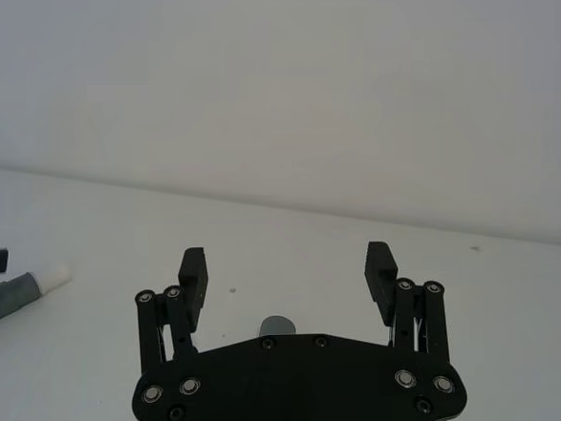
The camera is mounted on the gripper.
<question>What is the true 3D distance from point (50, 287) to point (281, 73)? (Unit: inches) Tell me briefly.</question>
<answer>11.3 in or so.</answer>
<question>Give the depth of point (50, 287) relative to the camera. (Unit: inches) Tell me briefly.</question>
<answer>Around 12.7 in.</answer>
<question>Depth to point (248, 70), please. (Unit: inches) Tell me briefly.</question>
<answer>14.6 in from the camera.</answer>
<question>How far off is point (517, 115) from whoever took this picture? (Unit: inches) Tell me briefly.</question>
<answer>Roughly 12.6 in.</answer>
